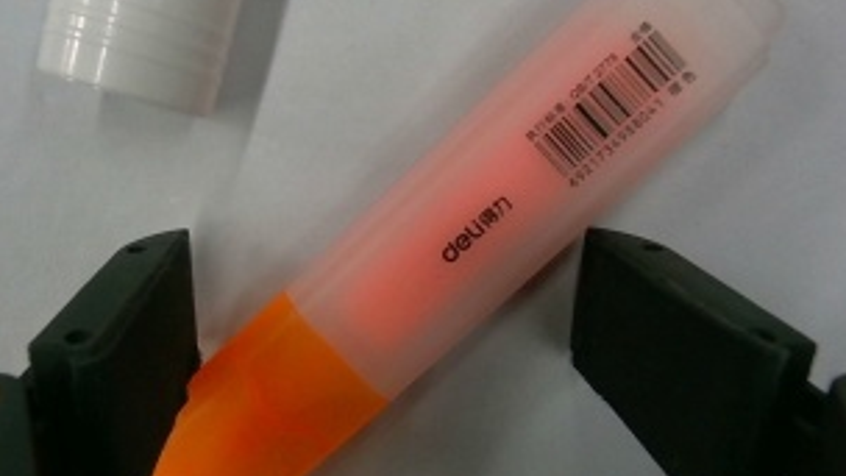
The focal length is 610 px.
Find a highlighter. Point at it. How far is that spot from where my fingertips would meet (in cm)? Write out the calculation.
Where the fingertips would meet: at (388, 266), depth ≈ 11.4 cm
Highlighter: at (649, 57), depth ≈ 8.3 cm
Ahead = object depth - fingertip depth = 8.3 - 11.4 = -3.1 cm
Right of the fingertips ≈ 3.4 cm
Down from the fingertips ≈ -3.1 cm
Total distance = √(ahead² + right² + down²) = √((-3.1)² + 3.4² + (-3.1)²) = 5.5 cm
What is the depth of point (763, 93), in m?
0.097
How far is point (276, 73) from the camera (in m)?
0.101
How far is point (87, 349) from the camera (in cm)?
6.1
